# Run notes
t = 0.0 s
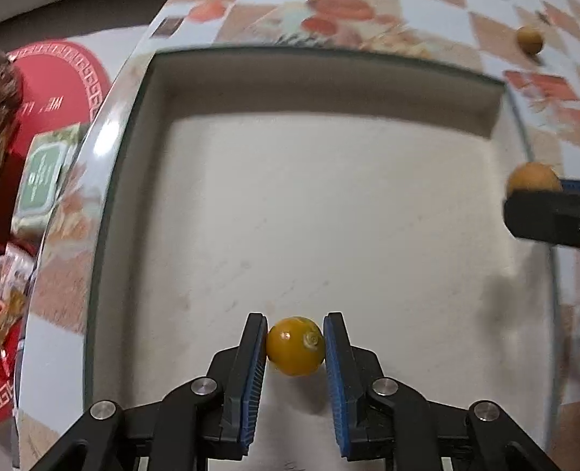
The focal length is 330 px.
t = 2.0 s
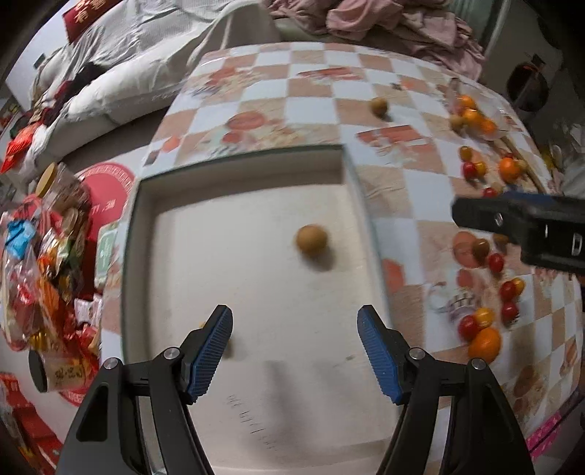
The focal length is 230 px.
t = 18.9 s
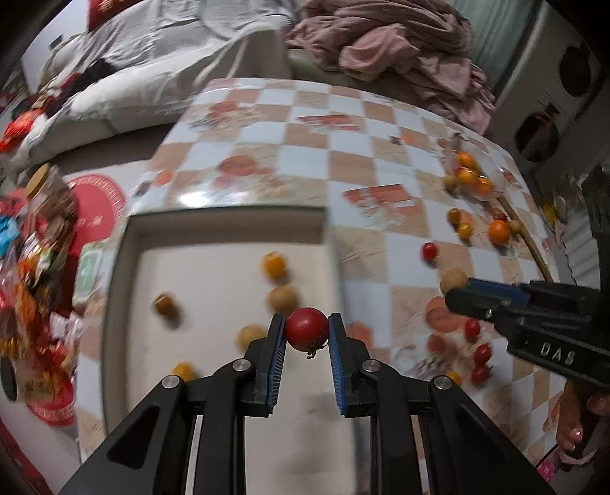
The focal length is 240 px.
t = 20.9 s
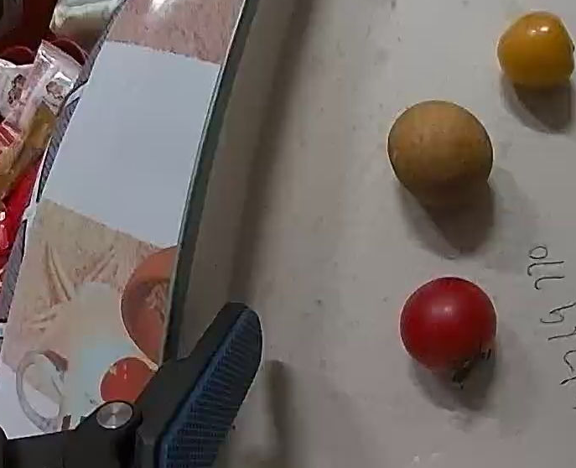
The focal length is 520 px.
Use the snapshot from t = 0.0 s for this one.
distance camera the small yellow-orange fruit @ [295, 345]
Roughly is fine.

The small yellow-orange fruit @ [295, 345] sits about 4 in away.

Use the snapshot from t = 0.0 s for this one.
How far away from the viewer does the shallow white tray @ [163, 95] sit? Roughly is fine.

Around 7 in.

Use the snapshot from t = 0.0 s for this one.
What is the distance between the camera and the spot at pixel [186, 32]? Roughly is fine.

8 in.

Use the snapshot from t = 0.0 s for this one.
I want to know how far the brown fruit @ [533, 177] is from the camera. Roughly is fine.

I'd estimate 4 in.

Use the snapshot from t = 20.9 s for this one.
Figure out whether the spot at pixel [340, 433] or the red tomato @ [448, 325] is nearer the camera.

It looks like the red tomato @ [448, 325] is nearer.

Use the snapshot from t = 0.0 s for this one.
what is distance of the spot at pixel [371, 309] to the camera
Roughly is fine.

Estimated at 6 in.

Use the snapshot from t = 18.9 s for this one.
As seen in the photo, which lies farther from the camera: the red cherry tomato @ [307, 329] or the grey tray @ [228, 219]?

The grey tray.

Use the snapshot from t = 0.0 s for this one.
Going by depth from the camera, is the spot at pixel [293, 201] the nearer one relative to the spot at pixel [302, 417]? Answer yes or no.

No

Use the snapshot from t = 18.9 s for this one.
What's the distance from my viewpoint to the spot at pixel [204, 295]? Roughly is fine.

The spot at pixel [204, 295] sits about 8 in away.

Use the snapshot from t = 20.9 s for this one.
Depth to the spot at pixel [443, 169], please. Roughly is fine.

The depth is 4 in.

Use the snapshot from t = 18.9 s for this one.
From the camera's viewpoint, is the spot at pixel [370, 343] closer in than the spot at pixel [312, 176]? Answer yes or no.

Yes

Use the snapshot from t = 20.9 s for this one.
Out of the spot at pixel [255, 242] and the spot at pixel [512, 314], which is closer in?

Going with the spot at pixel [512, 314].

